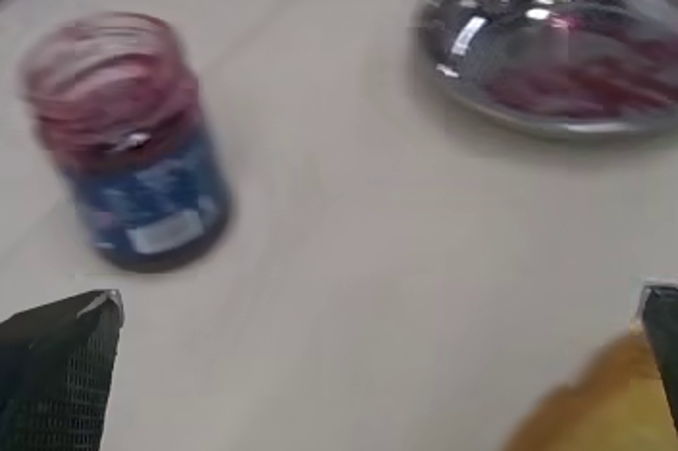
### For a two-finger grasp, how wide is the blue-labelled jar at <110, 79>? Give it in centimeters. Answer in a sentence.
A grasp on the blue-labelled jar at <110, 79> requires a jaw opening of about 5.1 centimeters.

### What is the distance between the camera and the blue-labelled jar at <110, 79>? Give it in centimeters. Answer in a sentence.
The camera is separated from the blue-labelled jar at <110, 79> by 24.3 centimeters.

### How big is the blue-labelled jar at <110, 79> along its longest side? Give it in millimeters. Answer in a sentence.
From one end to the other, the blue-labelled jar at <110, 79> is roughly 93 millimeters.

